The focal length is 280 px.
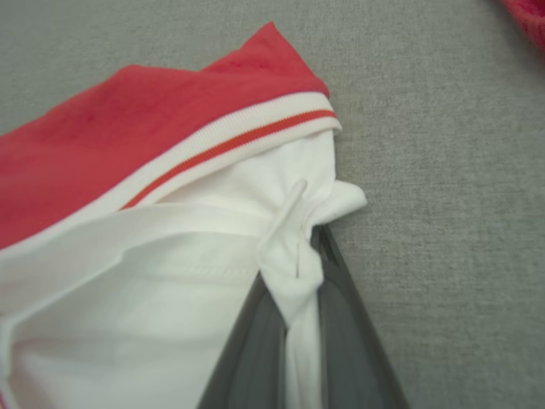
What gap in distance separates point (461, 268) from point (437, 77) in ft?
0.273

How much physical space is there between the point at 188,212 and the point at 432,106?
0.347 feet

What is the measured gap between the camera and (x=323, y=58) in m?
0.134

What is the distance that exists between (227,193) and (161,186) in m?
0.026

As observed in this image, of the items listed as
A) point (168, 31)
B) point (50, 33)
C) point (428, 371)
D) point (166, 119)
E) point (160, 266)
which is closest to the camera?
point (428, 371)

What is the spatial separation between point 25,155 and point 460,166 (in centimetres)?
19.0

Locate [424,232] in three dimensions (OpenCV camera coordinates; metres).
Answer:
(0.052, 0.010, 0.091)

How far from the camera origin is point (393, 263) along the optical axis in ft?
0.295

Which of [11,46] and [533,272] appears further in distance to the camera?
[11,46]

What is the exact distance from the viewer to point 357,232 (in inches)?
3.79

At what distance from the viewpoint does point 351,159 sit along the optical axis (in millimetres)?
108

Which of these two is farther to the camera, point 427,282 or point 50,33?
point 50,33

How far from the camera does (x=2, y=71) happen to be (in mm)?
198

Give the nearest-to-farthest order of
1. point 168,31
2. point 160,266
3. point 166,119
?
point 160,266 < point 166,119 < point 168,31

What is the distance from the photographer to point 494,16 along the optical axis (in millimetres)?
127

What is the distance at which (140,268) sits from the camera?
0.326 feet

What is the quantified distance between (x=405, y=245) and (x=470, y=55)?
0.319ft

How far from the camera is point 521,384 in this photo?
0.232ft

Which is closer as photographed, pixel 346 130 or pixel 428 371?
pixel 428 371

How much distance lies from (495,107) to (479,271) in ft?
0.226

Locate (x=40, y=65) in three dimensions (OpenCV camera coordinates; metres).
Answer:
(-0.152, -0.092, 0.188)

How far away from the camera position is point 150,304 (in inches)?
3.76

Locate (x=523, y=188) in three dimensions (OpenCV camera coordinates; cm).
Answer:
(8.7, -0.5, 9.0)
